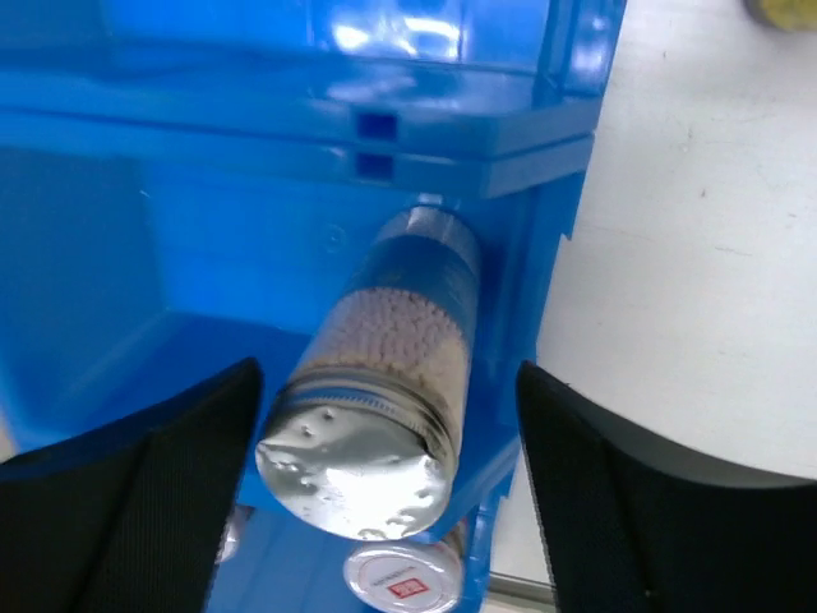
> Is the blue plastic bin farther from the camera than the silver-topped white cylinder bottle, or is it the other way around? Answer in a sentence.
Of the blue plastic bin and the silver-topped white cylinder bottle, the one farther from the camera is the blue plastic bin.
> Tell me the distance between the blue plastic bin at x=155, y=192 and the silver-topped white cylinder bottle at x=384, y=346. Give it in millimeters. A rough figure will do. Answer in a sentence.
The straight-line distance between the blue plastic bin and the silver-topped white cylinder bottle is 202 mm.
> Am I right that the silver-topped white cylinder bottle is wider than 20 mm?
yep
